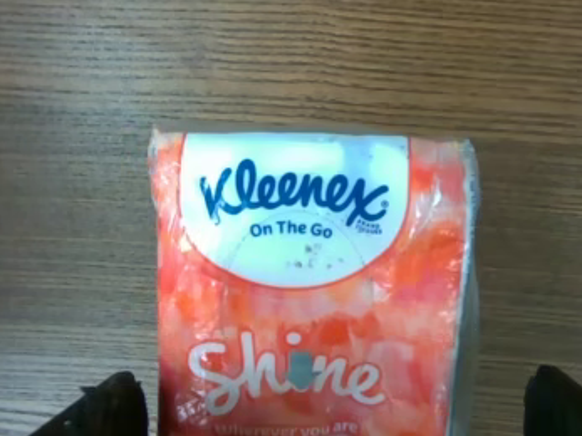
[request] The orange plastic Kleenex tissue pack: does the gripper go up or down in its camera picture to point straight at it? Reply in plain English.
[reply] From the wrist cam's viewpoint, getting the tool on the orange plastic Kleenex tissue pack means going up.
